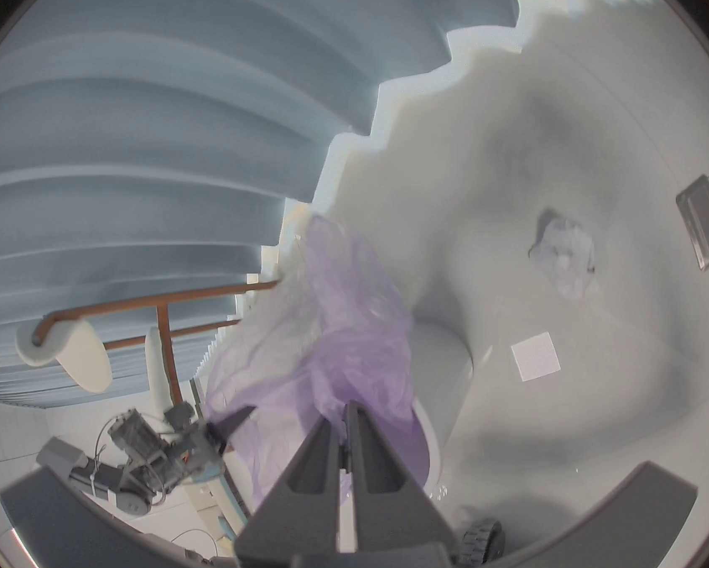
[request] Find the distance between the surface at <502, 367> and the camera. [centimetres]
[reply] 31.1cm
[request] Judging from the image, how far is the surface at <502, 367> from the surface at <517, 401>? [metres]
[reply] 0.069m
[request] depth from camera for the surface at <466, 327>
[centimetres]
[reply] 35.5cm
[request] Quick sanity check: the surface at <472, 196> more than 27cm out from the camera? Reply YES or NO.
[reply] YES
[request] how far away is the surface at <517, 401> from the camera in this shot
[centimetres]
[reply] 28.9cm
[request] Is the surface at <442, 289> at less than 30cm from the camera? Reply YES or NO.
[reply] NO
